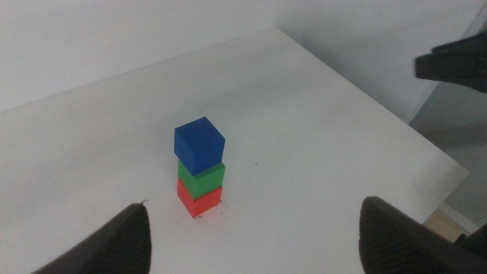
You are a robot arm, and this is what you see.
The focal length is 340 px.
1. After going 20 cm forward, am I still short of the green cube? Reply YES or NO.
YES
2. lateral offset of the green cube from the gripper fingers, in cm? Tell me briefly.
It comes to 6.4 cm left.
